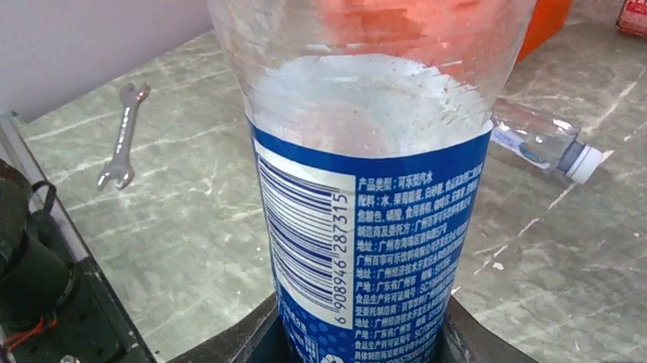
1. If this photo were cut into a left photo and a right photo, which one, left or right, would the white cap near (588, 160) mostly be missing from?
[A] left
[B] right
[A]
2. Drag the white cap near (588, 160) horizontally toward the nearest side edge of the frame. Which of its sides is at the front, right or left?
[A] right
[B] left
[A]
